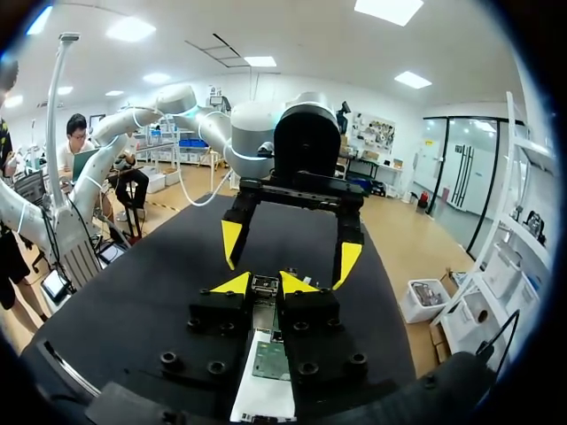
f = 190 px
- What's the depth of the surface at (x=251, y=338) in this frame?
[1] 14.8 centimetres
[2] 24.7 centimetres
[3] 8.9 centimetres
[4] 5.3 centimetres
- 2
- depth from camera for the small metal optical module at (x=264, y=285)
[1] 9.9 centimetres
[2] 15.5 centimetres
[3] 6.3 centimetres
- 1
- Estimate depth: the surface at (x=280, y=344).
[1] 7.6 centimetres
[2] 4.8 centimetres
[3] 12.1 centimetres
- 3
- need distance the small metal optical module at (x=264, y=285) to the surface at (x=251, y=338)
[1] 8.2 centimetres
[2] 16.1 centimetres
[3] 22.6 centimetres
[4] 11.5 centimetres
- 3
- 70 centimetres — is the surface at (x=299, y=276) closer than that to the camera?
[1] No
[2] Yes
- 2
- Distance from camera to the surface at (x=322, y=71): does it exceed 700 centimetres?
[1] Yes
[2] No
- 2
